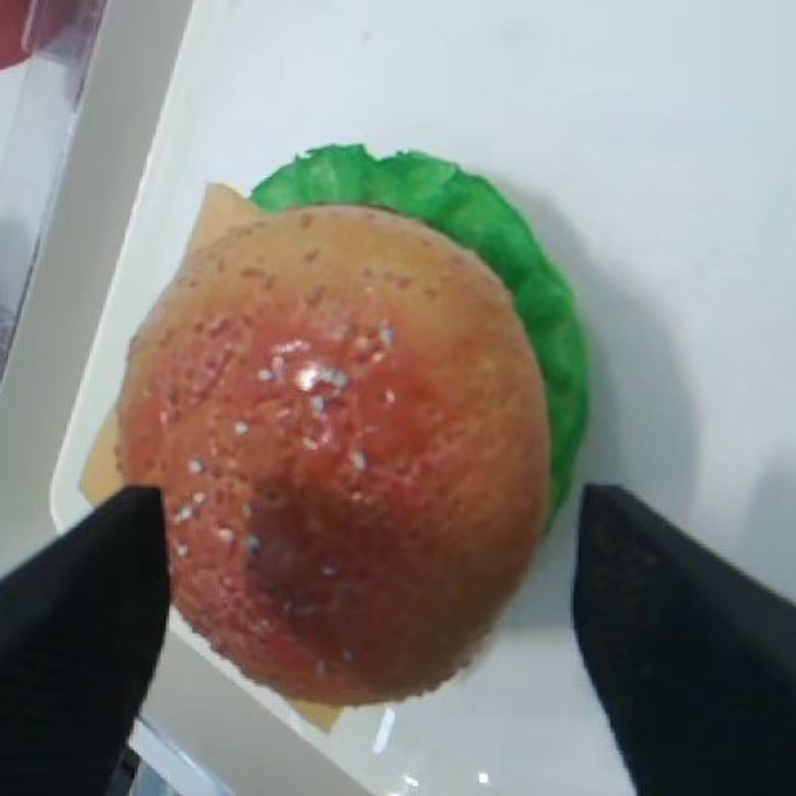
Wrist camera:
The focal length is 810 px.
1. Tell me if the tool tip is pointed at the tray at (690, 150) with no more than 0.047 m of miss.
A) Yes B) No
B)
